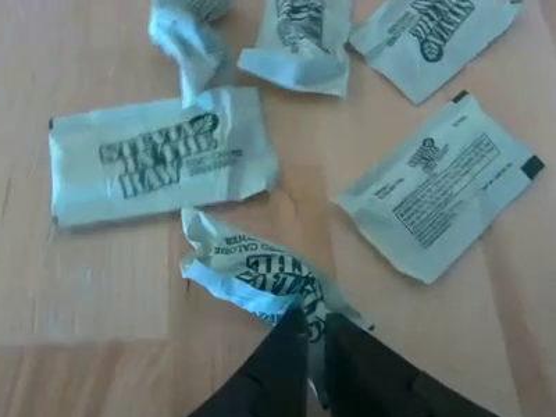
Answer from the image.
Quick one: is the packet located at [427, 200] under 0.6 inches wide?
Nope
